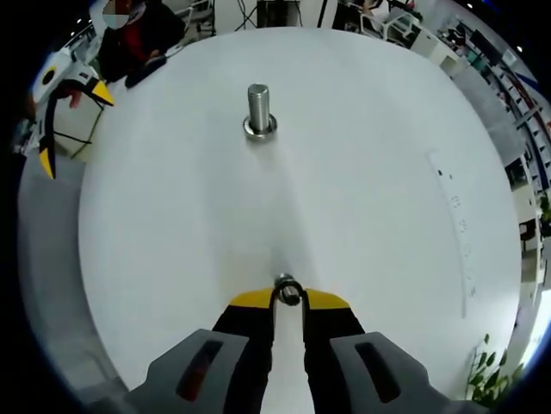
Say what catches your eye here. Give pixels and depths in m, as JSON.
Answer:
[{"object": "large bolt", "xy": [259, 111], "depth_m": 0.149}, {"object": "small washer", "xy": [288, 289], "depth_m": 0.121}]

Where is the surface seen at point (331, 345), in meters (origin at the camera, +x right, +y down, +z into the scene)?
(0.019, 0.051, 0.054)

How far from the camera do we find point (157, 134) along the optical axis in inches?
7.49

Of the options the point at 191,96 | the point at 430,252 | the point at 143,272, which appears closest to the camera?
the point at 143,272

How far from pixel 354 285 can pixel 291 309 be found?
6.5 cm

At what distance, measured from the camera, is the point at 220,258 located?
0.159 m

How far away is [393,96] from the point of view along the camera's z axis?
0.236m

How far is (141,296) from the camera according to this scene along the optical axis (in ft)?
0.463

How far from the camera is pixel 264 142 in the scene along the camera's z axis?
0.191 meters

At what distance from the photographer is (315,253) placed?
165 mm

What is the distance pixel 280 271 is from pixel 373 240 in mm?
99

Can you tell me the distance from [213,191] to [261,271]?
9.1cm

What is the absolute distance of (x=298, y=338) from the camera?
0.143 meters

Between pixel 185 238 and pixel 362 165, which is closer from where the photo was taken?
pixel 185 238

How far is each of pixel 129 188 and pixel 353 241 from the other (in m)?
0.270

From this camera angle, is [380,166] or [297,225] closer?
[297,225]

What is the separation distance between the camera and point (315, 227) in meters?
0.171

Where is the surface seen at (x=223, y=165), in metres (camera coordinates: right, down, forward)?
(-0.062, -0.049, 0.182)
